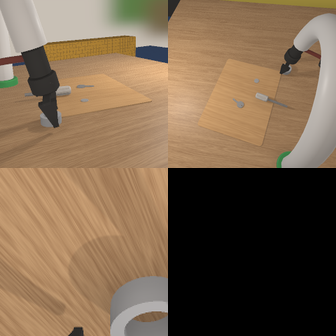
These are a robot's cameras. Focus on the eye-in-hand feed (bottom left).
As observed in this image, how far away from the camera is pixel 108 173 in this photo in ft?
0.363

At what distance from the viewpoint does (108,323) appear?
0.166m

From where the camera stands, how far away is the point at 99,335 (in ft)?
0.571

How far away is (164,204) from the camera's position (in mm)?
115

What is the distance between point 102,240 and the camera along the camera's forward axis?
0.426ft

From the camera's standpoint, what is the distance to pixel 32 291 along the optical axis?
15.5cm
